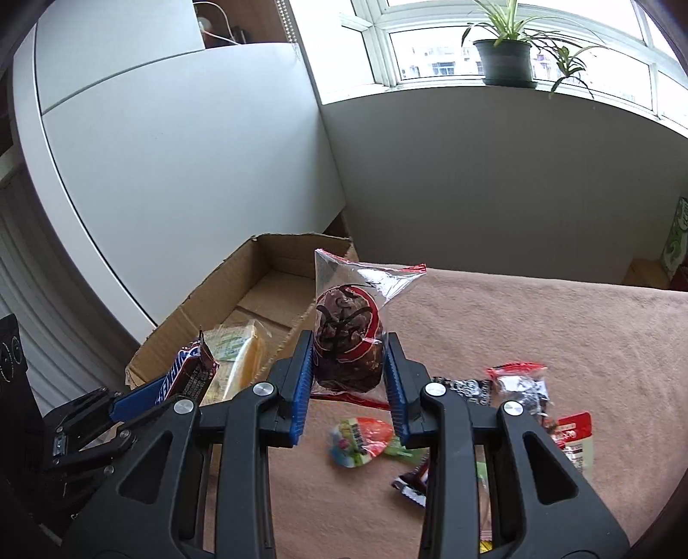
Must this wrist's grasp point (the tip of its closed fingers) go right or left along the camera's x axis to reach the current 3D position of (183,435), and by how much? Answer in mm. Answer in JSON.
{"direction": "left", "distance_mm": 45}

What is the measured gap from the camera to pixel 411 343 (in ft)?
0.759

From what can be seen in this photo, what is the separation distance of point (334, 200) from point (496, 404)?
0.668m

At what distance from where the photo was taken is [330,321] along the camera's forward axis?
10.3cm

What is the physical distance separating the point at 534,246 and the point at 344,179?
0.588 m

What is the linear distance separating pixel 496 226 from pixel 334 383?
693 millimetres

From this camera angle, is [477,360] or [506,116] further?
[506,116]

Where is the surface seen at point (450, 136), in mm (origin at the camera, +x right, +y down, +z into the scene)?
(252, -320, 538)

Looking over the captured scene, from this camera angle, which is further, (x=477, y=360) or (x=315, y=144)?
(x=315, y=144)

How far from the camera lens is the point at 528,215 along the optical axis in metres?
0.565

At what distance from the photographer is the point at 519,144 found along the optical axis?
467mm

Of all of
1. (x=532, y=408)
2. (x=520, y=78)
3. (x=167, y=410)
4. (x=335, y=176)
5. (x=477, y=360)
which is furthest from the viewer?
(x=335, y=176)

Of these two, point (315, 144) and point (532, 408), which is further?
point (315, 144)

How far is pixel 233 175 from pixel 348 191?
40.4 cm

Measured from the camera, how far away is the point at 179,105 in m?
0.291

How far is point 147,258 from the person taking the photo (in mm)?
294

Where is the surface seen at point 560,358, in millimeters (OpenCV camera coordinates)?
(190, 78, 167)

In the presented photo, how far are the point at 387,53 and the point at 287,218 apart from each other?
1.083m

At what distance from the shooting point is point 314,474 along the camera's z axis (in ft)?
0.507

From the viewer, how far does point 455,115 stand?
1.634ft

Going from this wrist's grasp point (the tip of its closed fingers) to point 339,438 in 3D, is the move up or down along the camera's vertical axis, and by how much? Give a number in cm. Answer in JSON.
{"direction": "down", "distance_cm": 8.6}

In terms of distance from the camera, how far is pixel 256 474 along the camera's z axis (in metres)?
0.045

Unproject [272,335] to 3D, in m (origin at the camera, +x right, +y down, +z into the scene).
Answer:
(-0.080, 0.070, 0.276)

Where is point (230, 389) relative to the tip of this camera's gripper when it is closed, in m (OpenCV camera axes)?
(-0.094, 0.060, 0.057)

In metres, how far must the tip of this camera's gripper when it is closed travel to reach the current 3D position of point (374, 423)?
0.088

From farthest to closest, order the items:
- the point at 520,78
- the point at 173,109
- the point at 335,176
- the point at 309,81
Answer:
the point at 335,176 → the point at 309,81 → the point at 520,78 → the point at 173,109

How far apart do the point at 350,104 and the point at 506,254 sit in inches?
23.49
